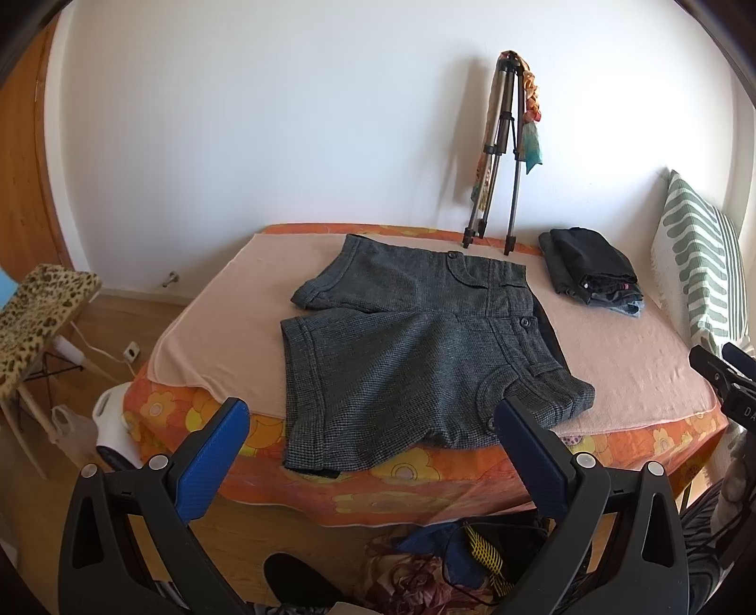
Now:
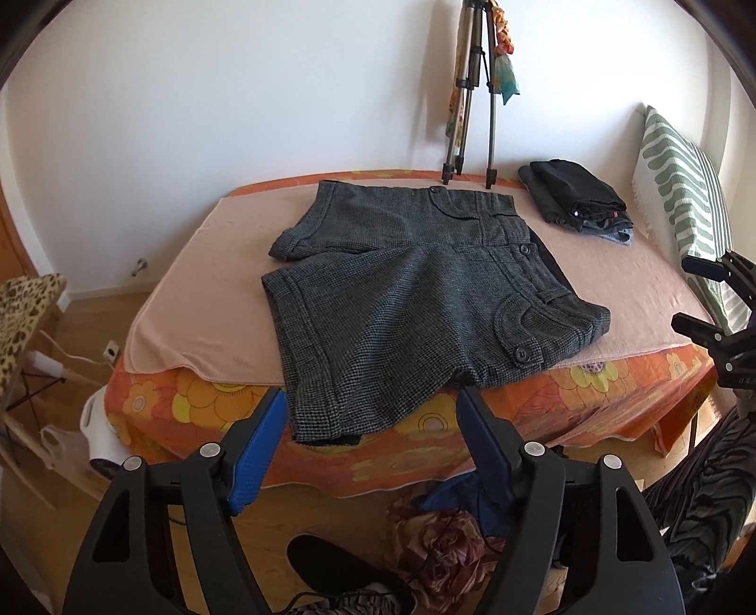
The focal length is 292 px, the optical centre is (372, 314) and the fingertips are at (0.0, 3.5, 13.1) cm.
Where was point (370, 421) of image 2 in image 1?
[350, 461]
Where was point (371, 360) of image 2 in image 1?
[360, 411]
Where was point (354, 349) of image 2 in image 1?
[347, 400]
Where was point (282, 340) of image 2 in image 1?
[290, 381]
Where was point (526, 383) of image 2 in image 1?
[495, 450]
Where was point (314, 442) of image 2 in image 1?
[300, 470]
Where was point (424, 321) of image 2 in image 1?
[413, 384]
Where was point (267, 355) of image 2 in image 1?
[274, 391]
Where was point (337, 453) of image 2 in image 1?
[321, 484]
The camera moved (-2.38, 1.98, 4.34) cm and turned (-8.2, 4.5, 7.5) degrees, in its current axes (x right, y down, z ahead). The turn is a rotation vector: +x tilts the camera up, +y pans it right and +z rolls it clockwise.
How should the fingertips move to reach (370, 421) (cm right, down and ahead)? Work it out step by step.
In image 1: (350, 461)
Lens distortion: small
With the camera's turn undone = (350, 461) rotated by (8.2, -4.5, -7.5) degrees = (345, 416)
Parallax in x = 345 - 370 = -25 px
Pixels from centre = 345 - 372 = -27 px
Depth = (focal length · move right - pixels from centre · move ahead) / parallax = (292 · (-2.38) - (-27) · 4.34) / (-25) = (-694.96 - (-117.18)) / (-25) = -577.78 / (-25) = 23.1 cm
Right of the camera ≈ -0.2 cm
Down from the camera ≈ 8.8 cm
From the fingertips = (right, down, depth) - fingertips = (-0.2, 8.8, 23.1) - (0.0, 3.5, 13.1) = (-0.2, 5.3, 10.0) cm
Between the fingers? no
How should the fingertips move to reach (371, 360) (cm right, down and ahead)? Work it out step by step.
In image 1: (360, 411)
Lens distortion: small
With the camera's turn undone = (360, 411) rotated by (8.2, -4.5, -7.5) degrees = (348, 369)
Parallax in x = 348 - 371 = -23 px
Pixels from centre = 348 - 372 = -24 px
Depth = (focal length · move right - pixels from centre · move ahead) / parallax = (292 · (-2.38) - (-24) · 4.34) / (-23) = (-694.96 - (-104.16)) / (-23) = -590.8 / (-23) = 25.7 cm
Right of the camera = (x - centre x) · depth / focal length = (371 - 372) · 25.7 / 292 = -0.1 cm
Down from the camera = (y - centre y) · depth / focal length = (360 - 314) · 25.7 / 292 = 4.0 cm
From the fingertips = (right, down, depth) - fingertips = (-0.1, 4.0, 25.7) - (0.0, 3.5, 13.1) = (-0.1, 0.5, 12.6) cm
Between the fingers? no
